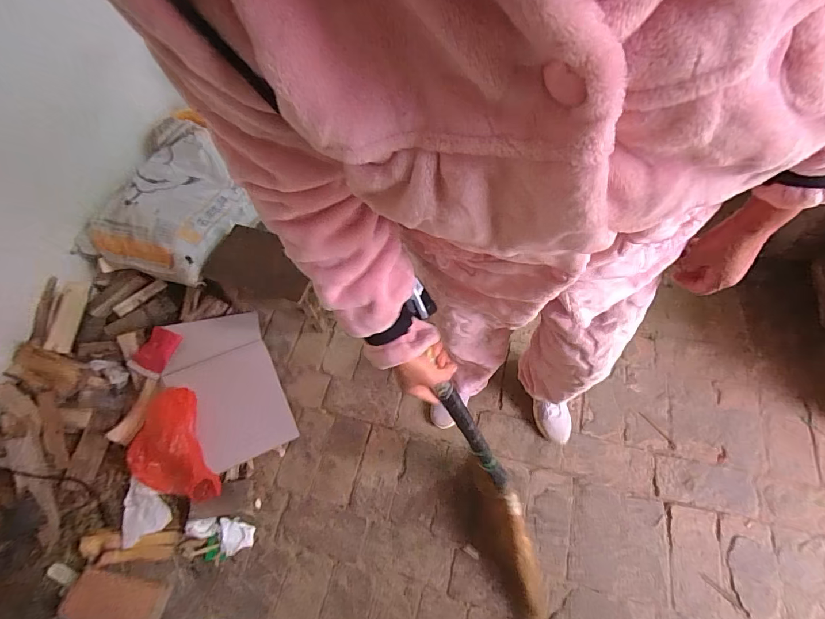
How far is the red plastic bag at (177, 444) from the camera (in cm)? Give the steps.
Opposite edges: (173, 387), (173, 495)
Real span: about 29.7 cm
Apparent span = 495 - 387 = 108 px
Focal length: about 390 px
Distance = focal length * real span / apparent span = 390 * 29.7 / 108 = 107.2 cm
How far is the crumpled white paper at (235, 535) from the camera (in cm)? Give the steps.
Opposite edges: (227, 517), (227, 557)
Real span: about 10.8 cm
Apparent span = 557 - 517 = 40 px
Distance = focal length * real span / apparent span = 390 * 10.8 / 40 = 105.3 cm
